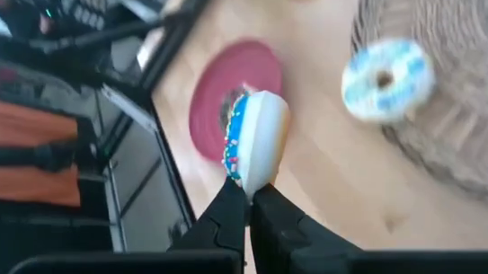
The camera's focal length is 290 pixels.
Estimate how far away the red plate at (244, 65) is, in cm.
48.3
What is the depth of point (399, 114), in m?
0.264
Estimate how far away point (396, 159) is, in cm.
28.1
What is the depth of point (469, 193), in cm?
22.9
